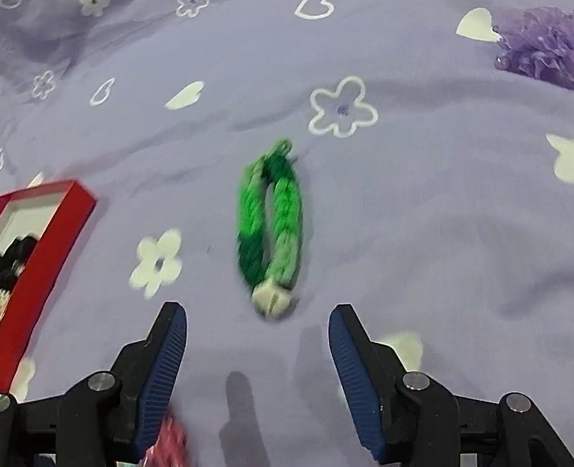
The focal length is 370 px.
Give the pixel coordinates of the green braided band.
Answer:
(271, 226)

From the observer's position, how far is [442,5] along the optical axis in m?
0.234

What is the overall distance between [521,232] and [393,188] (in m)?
0.066

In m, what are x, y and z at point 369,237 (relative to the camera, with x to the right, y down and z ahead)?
(0.038, 0.002, 0.166)

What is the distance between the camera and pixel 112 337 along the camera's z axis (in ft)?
0.632

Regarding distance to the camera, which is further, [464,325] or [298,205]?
[298,205]

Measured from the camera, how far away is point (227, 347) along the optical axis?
0.164 m

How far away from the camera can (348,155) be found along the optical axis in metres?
0.195

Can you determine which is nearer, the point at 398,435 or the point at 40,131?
the point at 398,435

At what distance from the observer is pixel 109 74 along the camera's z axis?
35.7 centimetres

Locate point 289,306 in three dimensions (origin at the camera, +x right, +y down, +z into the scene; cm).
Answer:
(0.1, 3.3, 16.4)

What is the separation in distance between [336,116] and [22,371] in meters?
0.281

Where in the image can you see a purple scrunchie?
[552, 44]

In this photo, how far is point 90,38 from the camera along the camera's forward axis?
1.210 feet

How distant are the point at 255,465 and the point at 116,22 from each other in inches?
18.25

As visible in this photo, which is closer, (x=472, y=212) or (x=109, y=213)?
(x=472, y=212)

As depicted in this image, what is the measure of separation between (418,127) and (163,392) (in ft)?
0.575

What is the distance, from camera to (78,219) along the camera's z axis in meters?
0.264

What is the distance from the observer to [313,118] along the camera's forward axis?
0.217m
